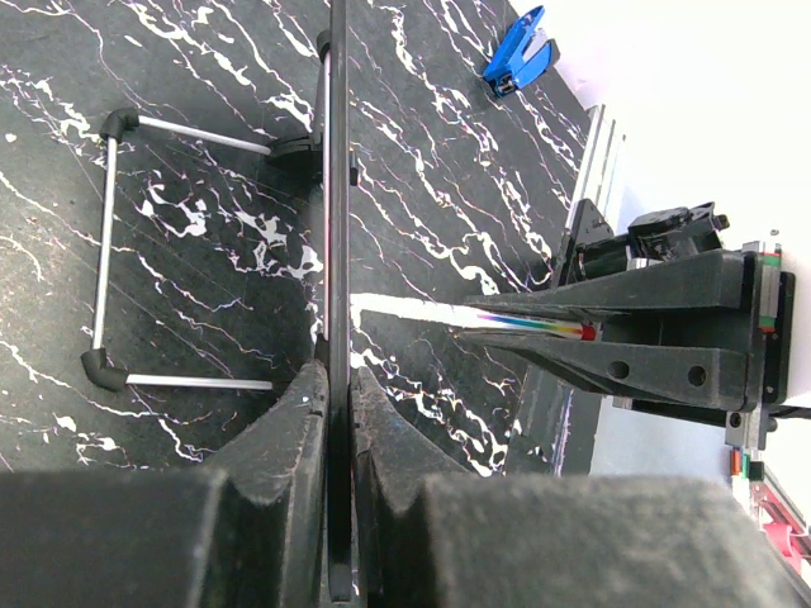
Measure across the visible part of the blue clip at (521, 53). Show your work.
Actual size ~ 5.9 cm
Opposite edges: (506, 34), (539, 75)
Size in pixels = sqrt((539 - 506)**2 + (75 - 34)**2) = 53 px
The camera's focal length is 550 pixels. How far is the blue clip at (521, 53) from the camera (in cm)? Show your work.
Distance from the camera = focal length * actual size / size in pixels = 550 * 5.9 / 53 = 61.2 cm
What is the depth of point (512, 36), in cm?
60.7
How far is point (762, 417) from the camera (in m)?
0.202
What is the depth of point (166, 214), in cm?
31.7
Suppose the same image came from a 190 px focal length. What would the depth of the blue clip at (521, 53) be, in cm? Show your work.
Distance from the camera = focal length * actual size / size in pixels = 190 * 5.9 / 53 = 21.2 cm
